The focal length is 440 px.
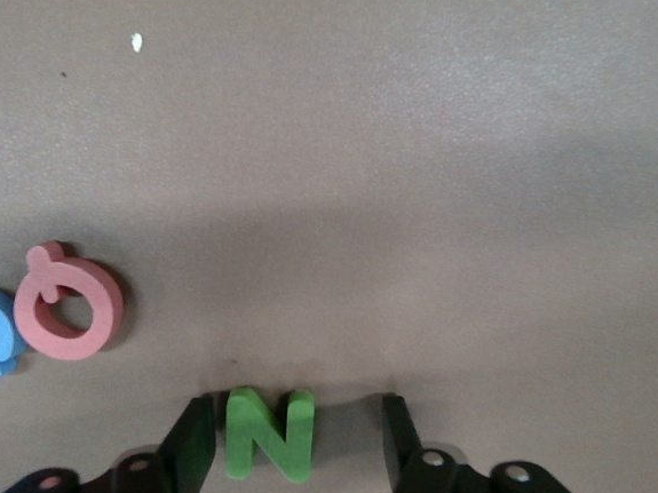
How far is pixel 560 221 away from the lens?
0.470 ft

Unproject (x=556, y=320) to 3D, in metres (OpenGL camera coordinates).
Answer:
(0.077, -0.025, -0.149)

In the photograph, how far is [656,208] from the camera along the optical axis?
0.143 m

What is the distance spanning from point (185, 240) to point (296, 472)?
0.086 m

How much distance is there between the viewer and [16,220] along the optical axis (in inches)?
5.64

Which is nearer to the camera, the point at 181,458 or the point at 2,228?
the point at 181,458

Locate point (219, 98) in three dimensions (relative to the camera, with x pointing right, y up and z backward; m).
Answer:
(-0.034, 0.046, -0.137)

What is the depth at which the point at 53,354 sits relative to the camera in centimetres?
14.3

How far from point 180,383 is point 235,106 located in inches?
3.73

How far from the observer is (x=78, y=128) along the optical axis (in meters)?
0.139

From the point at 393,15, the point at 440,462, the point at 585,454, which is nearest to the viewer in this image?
the point at 440,462

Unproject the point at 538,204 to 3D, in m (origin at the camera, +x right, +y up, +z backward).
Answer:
(0.067, 0.014, -0.142)

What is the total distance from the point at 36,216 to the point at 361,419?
12.8 centimetres

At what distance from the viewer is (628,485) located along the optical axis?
0.158 metres

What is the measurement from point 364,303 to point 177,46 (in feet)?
0.327

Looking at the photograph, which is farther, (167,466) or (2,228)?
(2,228)

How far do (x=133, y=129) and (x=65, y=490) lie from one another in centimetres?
10.1

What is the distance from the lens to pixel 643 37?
13.5cm

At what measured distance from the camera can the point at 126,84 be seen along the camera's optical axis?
0.136m

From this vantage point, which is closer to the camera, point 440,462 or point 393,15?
point 440,462

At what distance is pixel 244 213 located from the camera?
0.468 ft

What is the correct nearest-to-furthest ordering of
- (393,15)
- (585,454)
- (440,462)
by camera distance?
(440,462), (393,15), (585,454)
